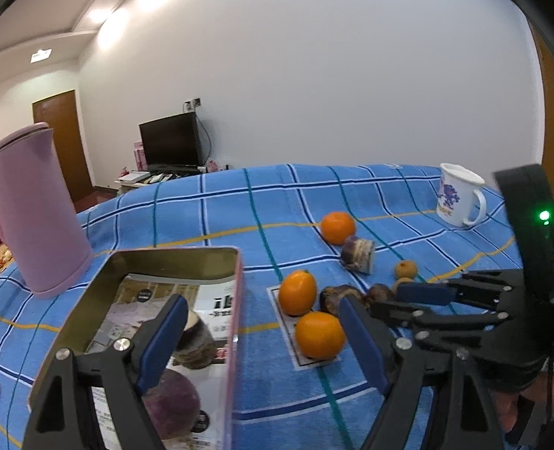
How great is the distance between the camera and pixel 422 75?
849 mm

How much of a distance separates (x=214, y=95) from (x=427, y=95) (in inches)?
56.19

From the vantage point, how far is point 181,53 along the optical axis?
1386 millimetres

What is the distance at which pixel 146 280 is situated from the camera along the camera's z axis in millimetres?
222

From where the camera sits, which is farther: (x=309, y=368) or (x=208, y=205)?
(x=208, y=205)

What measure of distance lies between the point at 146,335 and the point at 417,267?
257 millimetres

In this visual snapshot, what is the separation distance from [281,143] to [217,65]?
2.598 ft

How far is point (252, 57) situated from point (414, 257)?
1.540 meters

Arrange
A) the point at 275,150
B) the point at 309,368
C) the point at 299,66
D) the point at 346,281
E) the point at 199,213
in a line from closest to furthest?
the point at 309,368, the point at 346,281, the point at 199,213, the point at 299,66, the point at 275,150

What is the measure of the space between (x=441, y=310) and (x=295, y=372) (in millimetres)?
160

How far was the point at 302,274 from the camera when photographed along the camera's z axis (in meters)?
0.191

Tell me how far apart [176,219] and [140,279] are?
11.8cm

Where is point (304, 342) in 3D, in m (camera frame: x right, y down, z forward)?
(0.021, 0.084, 0.147)

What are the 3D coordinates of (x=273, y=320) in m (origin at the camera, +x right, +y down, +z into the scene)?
(-0.003, 0.084, 0.189)

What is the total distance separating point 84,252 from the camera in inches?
9.82

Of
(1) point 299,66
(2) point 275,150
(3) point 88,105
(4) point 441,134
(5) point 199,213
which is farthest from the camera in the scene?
(3) point 88,105

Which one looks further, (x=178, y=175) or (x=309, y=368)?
(x=178, y=175)

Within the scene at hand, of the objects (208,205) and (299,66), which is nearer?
(208,205)

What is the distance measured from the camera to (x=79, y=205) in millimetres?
2644

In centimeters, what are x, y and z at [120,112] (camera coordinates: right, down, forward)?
(-184.2, -139.2, 202.2)

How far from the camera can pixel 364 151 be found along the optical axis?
1.223m

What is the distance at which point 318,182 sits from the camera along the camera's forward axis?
38.1 centimetres

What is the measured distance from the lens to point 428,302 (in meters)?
0.155
